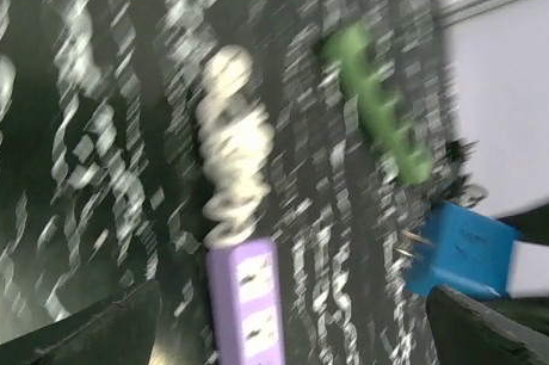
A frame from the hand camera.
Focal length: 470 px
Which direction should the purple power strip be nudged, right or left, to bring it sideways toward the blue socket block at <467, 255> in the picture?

right

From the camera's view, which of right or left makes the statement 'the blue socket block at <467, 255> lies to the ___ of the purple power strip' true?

right

